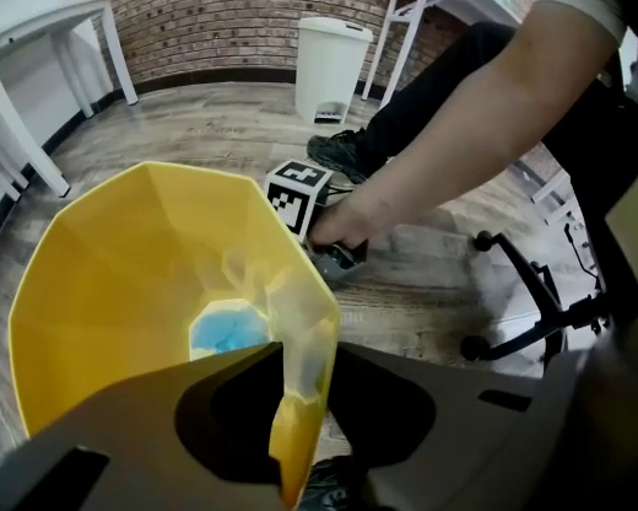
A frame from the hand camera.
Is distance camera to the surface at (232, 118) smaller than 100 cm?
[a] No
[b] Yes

[b] Yes

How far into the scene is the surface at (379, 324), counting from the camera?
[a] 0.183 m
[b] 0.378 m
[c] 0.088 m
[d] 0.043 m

[b] 0.378 m

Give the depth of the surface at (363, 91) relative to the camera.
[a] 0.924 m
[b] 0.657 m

[a] 0.924 m

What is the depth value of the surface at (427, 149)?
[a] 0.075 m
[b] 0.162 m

[b] 0.162 m

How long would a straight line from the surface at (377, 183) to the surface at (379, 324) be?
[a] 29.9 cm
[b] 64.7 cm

[a] 29.9 cm

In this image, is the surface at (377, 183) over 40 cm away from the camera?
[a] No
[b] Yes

[a] No

